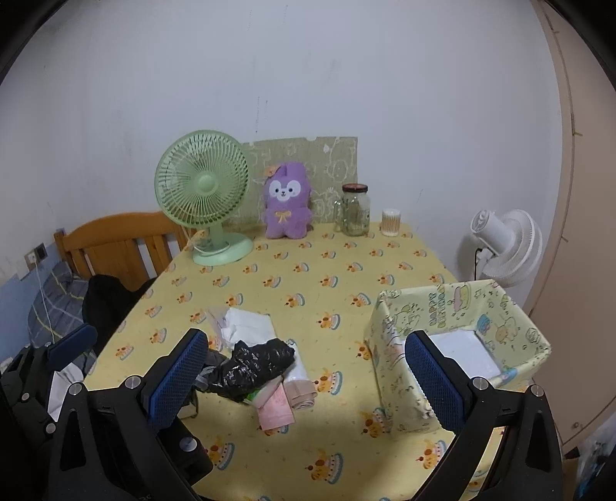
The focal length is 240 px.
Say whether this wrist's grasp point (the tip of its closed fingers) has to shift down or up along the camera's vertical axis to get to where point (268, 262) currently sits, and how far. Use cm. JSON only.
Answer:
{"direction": "up", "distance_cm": 4.1}

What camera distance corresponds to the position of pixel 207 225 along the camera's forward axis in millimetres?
504

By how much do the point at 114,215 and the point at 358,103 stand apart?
0.983 metres

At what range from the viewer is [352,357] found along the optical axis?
311 millimetres

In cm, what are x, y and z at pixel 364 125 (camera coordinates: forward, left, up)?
(61.3, -17.5, 41.6)

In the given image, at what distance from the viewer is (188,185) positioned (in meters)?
0.422

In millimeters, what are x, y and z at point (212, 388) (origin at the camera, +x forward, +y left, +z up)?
(224, 105, -139)

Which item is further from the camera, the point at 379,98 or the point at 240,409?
the point at 379,98

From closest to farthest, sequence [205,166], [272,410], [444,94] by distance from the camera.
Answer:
1. [272,410]
2. [205,166]
3. [444,94]

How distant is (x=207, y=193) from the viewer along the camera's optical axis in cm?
44.3

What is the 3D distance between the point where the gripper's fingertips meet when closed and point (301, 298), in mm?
308

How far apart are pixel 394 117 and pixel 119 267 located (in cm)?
121.8

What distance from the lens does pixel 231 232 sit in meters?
0.735

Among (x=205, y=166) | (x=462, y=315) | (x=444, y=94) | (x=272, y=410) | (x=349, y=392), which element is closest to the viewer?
(x=272, y=410)

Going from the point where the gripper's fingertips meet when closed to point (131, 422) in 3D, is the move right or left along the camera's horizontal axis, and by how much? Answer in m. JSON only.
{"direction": "left", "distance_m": 0.053}

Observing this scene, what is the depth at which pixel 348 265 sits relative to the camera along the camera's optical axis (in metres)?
0.530

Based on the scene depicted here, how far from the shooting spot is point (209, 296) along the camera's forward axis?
1.488 ft

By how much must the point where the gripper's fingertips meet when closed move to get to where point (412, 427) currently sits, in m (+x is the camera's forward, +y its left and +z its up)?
(0.034, -0.096, -0.113)

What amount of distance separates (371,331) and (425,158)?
63.2 centimetres

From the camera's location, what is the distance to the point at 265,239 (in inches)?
26.91

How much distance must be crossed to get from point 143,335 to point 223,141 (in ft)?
1.350

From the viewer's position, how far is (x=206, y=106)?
22.41 inches

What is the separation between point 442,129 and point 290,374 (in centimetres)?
80.9

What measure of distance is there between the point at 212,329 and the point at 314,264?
0.879ft

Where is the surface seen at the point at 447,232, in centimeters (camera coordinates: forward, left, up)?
(77.1, -52.8, 11.9)

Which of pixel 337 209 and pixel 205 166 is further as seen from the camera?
pixel 337 209

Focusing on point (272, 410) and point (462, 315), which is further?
point (462, 315)
